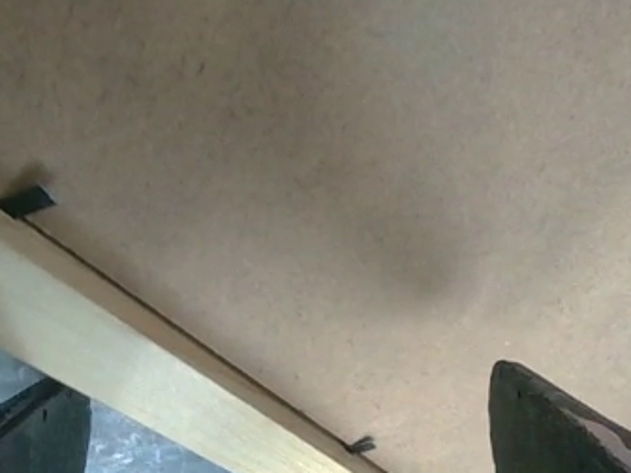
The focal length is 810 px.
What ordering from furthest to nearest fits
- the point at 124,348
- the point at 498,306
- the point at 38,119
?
the point at 498,306 → the point at 124,348 → the point at 38,119

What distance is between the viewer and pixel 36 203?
0.369ft

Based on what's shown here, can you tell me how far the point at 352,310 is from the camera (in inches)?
6.08

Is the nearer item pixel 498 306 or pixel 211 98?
pixel 211 98

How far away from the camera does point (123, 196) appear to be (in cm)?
11.9

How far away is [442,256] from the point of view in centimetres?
15.3

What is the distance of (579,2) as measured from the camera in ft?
0.404

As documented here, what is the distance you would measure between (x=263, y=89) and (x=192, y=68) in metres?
0.011

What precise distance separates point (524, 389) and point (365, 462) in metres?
0.077

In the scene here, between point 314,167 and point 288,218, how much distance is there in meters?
0.010

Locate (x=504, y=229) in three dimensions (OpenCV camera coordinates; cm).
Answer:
(3.5, -0.1, 15.4)

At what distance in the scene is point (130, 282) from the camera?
13.1 cm

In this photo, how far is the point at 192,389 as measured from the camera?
0.477 ft

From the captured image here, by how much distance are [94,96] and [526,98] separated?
68mm

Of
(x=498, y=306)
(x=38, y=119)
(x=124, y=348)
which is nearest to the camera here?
(x=38, y=119)

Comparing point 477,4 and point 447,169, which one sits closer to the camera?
point 477,4

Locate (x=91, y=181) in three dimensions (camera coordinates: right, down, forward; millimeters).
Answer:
(-32, -8, 115)

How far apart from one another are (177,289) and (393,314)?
0.151ft

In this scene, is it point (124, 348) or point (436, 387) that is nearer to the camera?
point (124, 348)

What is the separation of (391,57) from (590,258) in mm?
74

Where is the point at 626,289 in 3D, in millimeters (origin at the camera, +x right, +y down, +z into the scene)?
(69, 12, 182)

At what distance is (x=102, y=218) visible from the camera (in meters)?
0.120

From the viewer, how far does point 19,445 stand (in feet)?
0.357
